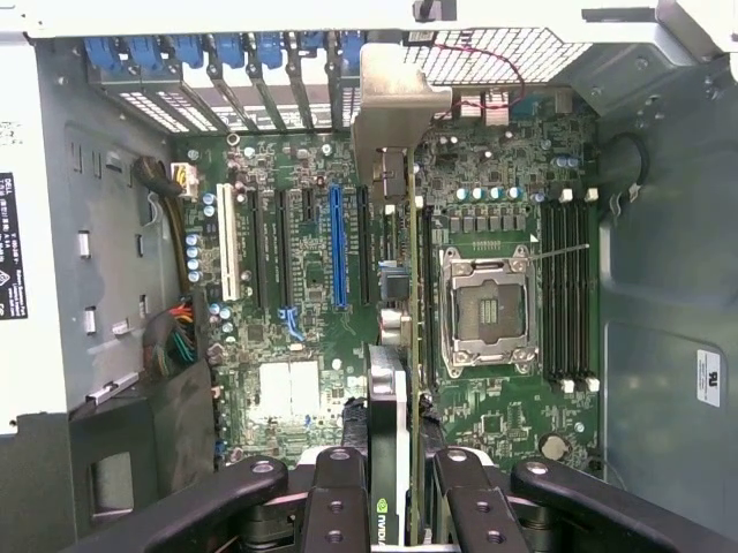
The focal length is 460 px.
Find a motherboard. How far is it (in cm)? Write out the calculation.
Pixel: (291, 241)
Endpoints: (206, 294), (595, 282)
Apparent size = sqrt((595 - 206)^2 + (294 - 282)^2) = 389 px
True size: about 30.4 cm
Distance = focal length * true size / apparent size = 460 * 30.4 / 389 = 35.9 cm
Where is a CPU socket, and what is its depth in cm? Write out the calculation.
Pixel: (488, 294)
Endpoints: (485, 259), (490, 365)
Apparent size = sqrt((490 - 485)^2 + (365 - 259)^2) = 106 px
True size: about 8.4 cm
Distance = focal length * true size / apparent size = 460 * 8.4 / 106 = 36.5 cm
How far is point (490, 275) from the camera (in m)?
0.35
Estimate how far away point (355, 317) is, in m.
0.35
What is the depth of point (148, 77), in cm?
23.0
